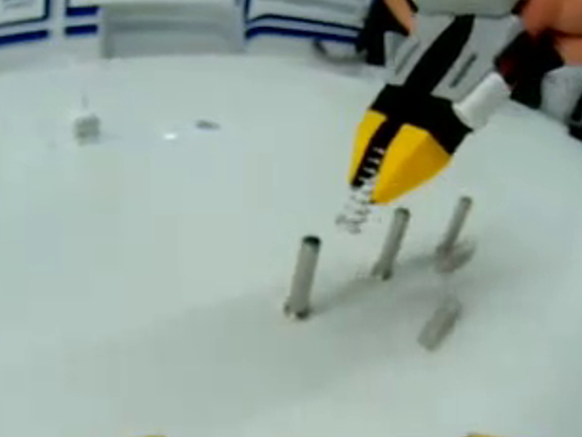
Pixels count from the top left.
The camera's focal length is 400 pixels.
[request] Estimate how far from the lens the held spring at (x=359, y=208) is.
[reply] 8.9 in.
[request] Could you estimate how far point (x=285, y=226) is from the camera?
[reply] 13.7 in.
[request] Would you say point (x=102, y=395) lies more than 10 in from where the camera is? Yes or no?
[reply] No.
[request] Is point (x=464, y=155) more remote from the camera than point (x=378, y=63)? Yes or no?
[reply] No.
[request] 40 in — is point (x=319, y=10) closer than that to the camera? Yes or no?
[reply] No.
